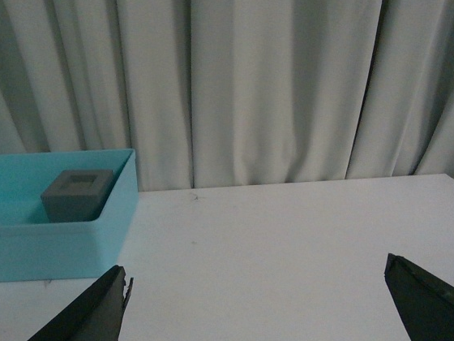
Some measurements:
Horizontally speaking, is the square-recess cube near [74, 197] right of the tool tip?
no

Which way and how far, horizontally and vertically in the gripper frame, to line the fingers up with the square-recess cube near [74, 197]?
22.5 cm left, 17.8 cm down

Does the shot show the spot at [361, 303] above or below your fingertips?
below

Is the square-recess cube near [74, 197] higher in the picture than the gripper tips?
yes

